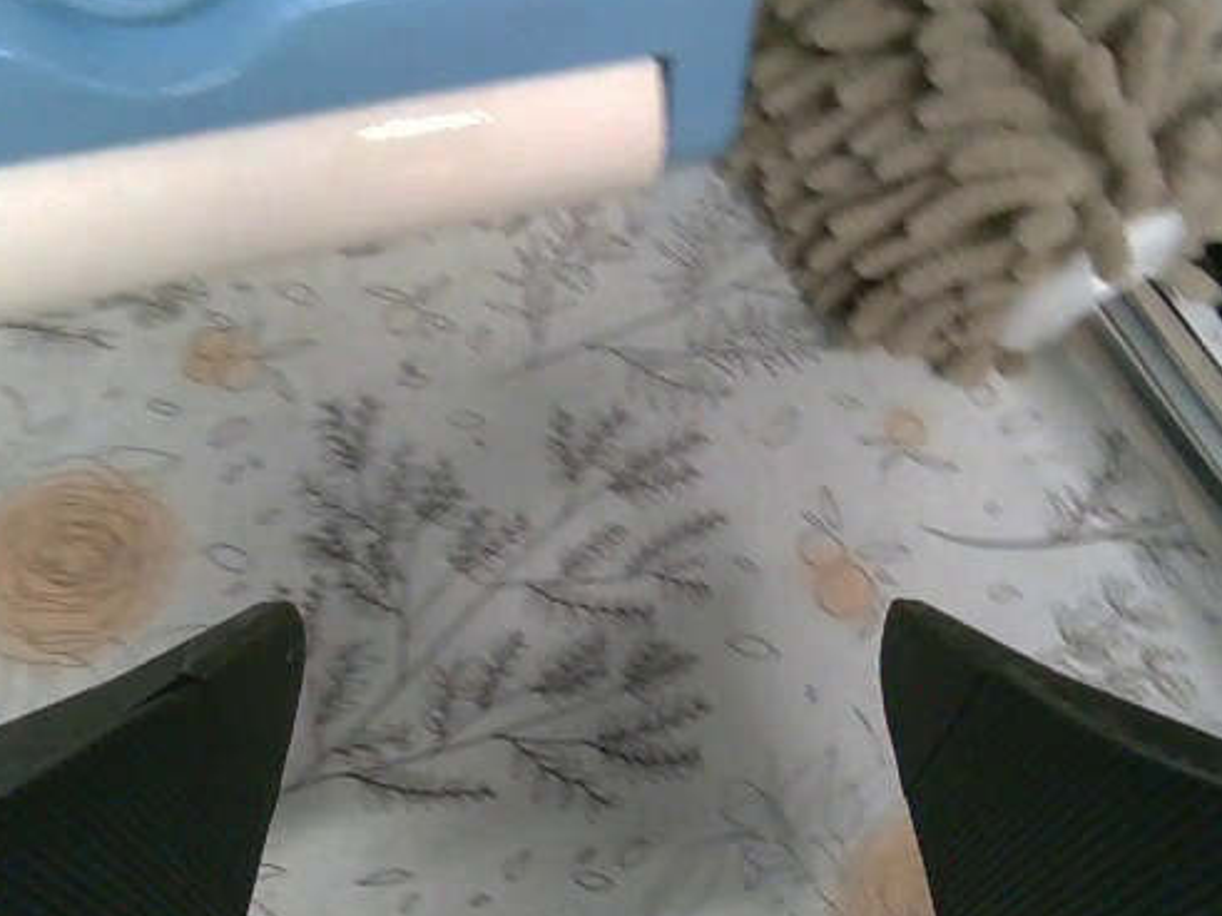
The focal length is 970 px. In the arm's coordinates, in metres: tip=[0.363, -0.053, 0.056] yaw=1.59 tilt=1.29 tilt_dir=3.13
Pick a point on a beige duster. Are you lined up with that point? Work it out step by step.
Beige duster: pixel (984, 113)
Going straight down, the gripper lands at: (565, 686)
Gap right in the image: about 0.074 m
Gap up in the image: about 0.096 m
Image right, in the arm's axes = (cos(yaw), sin(yaw)) = (cos(1.59), sin(1.59)) = (-0.019, 1.000)
Image up, in the arm's axes = (-sin(yaw), cos(yaw)) = (-1.000, -0.019)
Move = gap right * image right + gap up * image up = 0.074 * (-0.019, 1.000) + 0.096 * (-1.000, -0.019) = (-0.097, 0.072) m
Target = tip + move = (0.363, -0.053) + (-0.097, 0.072) = (0.266, 0.019) m
Distance to move = sqrt((-0.097)^2 + 0.072^2) = 0.121 m
Lined up (within 0.02 m)? 0.121 >= 0.02, so no
